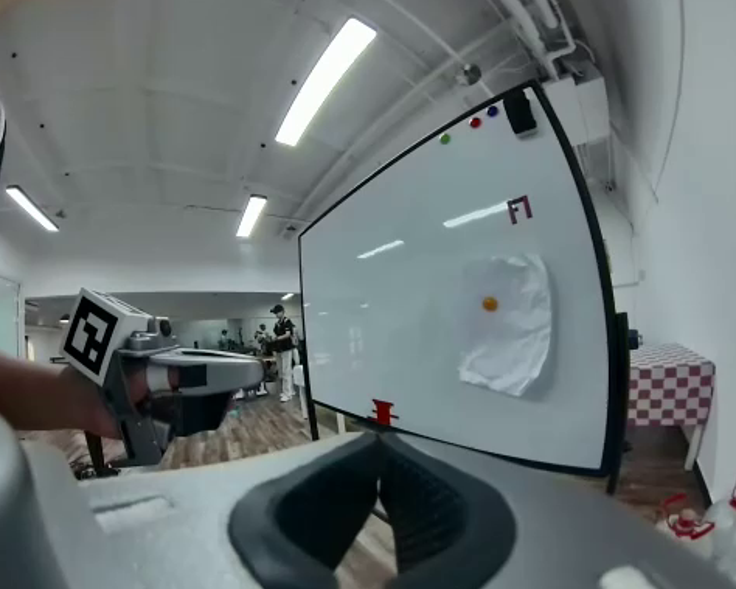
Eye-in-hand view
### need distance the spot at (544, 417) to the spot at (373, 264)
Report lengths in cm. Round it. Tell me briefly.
The distance is about 66 centimeters.

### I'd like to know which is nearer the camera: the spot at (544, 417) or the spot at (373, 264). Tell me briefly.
The closer one is the spot at (544, 417).

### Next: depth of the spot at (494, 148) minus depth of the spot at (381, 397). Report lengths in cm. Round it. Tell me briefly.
Close to -27 centimeters.

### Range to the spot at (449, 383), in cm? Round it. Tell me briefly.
Approximately 56 centimeters.

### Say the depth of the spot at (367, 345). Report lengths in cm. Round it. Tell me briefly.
I'd say 82 centimeters.

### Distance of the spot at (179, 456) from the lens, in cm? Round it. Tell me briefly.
About 180 centimeters from the camera.

